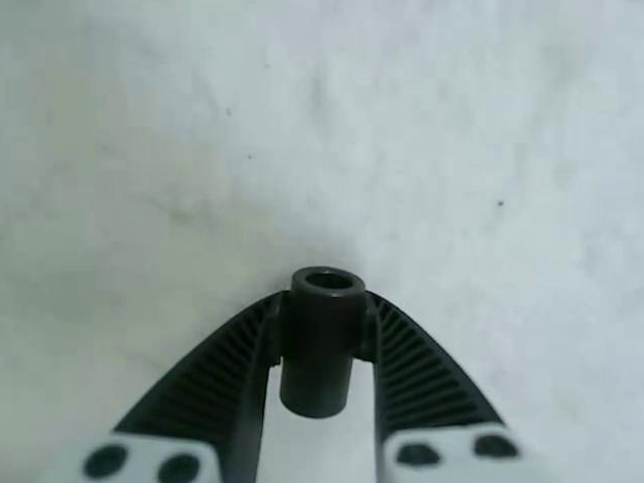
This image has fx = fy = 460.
**Q: distance between the spot at pixel (x=235, y=428) and the spot at pixel (x=589, y=123) in inches?**
4.3 inches

**how far the spot at pixel (x=601, y=409) from the black sleeve @ (x=320, y=338)
(in inches)**
3.7 inches

**What is the direct line distance between the spot at pixel (x=397, y=164) and the spot at pixel (x=315, y=381) in inches?**
2.3 inches

**Which is the more faraway one, the black sleeve @ (x=320, y=338) or the spot at pixel (x=235, y=428)?**
The black sleeve @ (x=320, y=338)

**What's the distance from my viewpoint to the spot at pixel (x=589, y=123) in inches?**
4.5 inches

**For this image, is the spot at pixel (x=48, y=371) less than 2.5 inches away from the camera? Return a boolean.**
False

